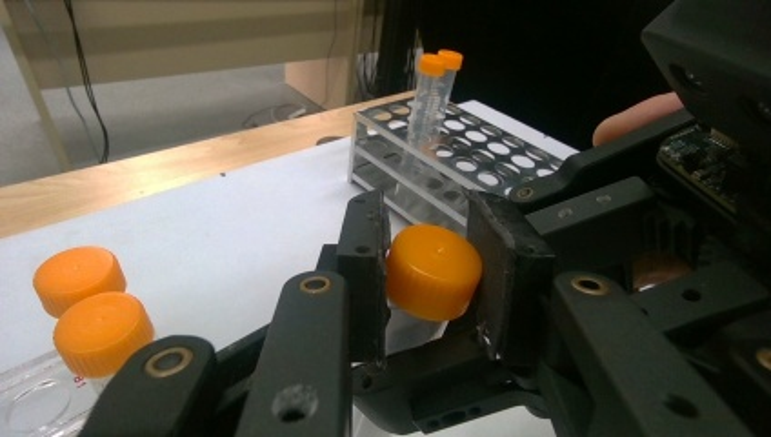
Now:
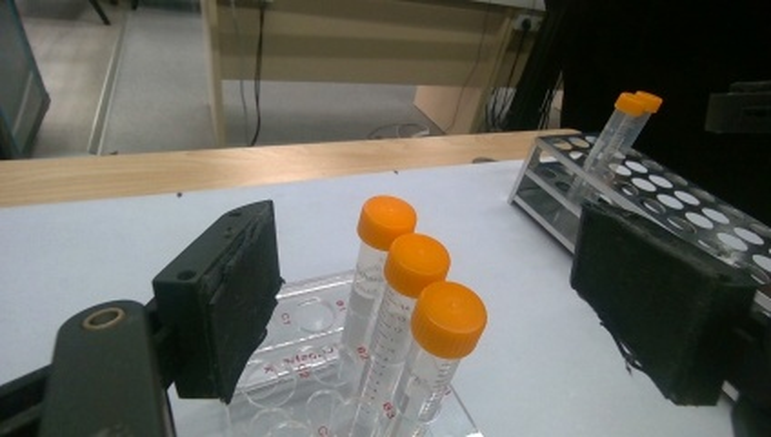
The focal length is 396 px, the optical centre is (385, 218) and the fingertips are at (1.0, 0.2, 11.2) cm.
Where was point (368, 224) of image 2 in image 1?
[41, 293]
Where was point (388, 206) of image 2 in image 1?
[73, 264]
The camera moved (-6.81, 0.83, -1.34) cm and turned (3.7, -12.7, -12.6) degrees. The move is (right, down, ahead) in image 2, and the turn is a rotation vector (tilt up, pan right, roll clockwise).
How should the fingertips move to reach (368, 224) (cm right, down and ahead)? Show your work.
In image 1: (41, 293)
Lens distortion: small
Without the rotation = (41, 293) rotated by (-3.7, 12.7, 12.6) degrees = (161, 249)
Shift in x = 161 − 368 = -207 px
Pixels from centre = 161 − 385 = -224 px
Depth = (focal length × move right − pixels from centre × move ahead) ÷ shift = (396 × (-6.81) − (-224) × (-1.34)) ÷ (-207) = (-2696.76 − 300.16) ÷ (-207) = -2996.92 ÷ (-207) = 14.5 cm
Right of the camera = (x − centre x) × depth ÷ focal length = (368 − 385) × 14.5 ÷ 396 = -0.6 cm
Down from the camera = (y − centre y) × depth ÷ focal length = (224 − 218) × 14.5 ÷ 396 = 0.2 cm
Offset = (right, down, depth) − fingertips = (-0.6, 0.2, 14.5) − (1.0, 0.2, 11.2) = (-1.6, 0.0, 3.3) cm
Between the fingers? no
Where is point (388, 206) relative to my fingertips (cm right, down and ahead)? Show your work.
In image 1: (73, 264)
Lens distortion: small
Without the rotation = (73, 264) rotated by (-3.7, 12.7, 12.6) degrees = (190, 230)
Shift in x = 190 − 388 = -198 px
Pixels from centre = 190 − 385 = -195 px
Depth = (focal length × move right − pixels from centre × move ahead) ÷ shift = (396 × (-6.81) − (-195) × (-1.34)) ÷ (-198) = (-2696.76 − 261.3) ÷ (-198) = -2958.06 ÷ (-198) = 14.9 cm
Right of the camera = (x − centre x) × depth ÷ focal length = (388 − 385) × 14.9 ÷ 396 = 0.1 cm
Down from the camera = (y − centre y) × depth ÷ focal length = (206 − 218) × 14.9 ÷ 396 = -0.5 cm
Offset = (right, down, depth) − fingertips = (0.1, -0.5, 14.9) − (1.0, 0.2, 11.2) = (-0.9, -0.7, 3.7) cm
Between the fingers? no
